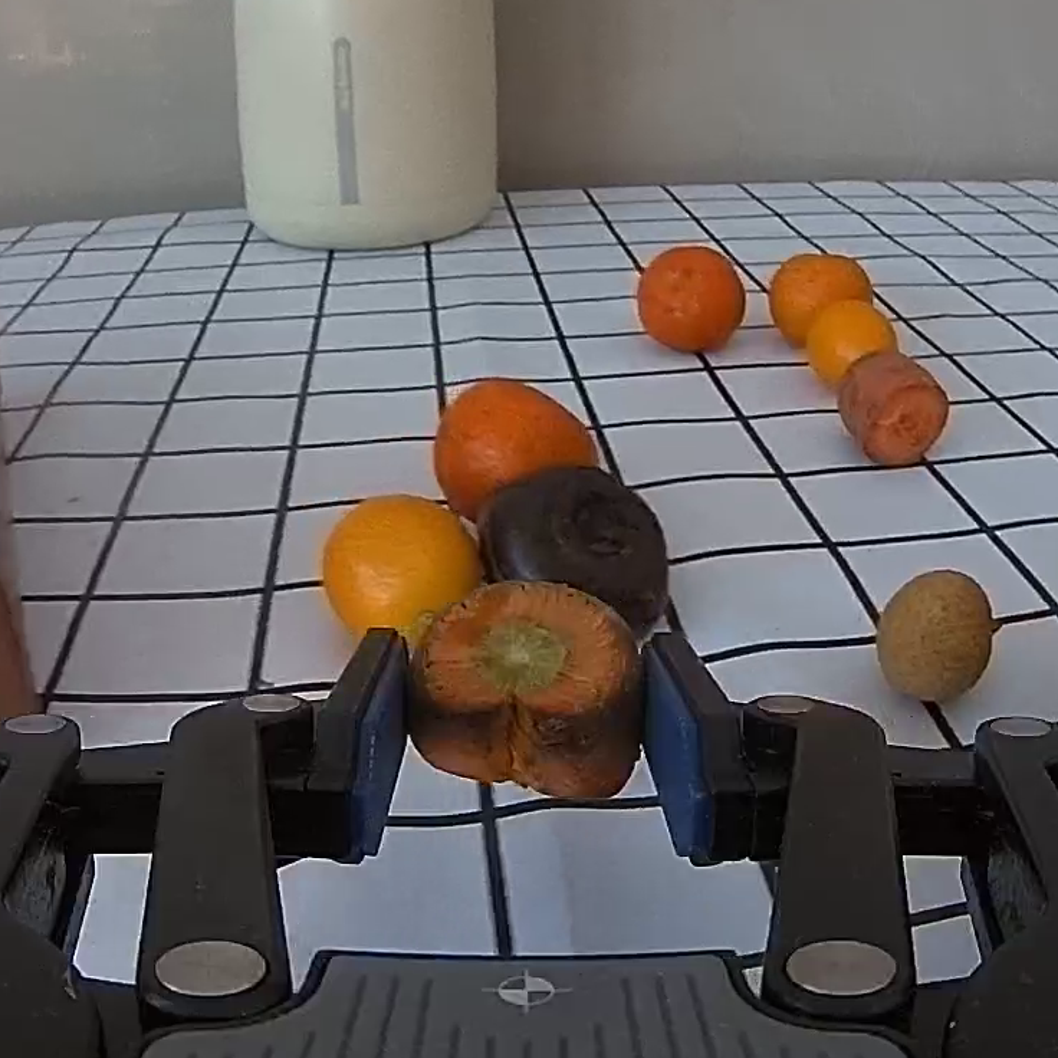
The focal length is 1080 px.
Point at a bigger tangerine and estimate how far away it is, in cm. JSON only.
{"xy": [499, 427], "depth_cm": 25.5}
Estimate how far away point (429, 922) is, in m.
0.161
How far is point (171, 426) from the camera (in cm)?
33.6
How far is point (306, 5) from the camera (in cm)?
46.4
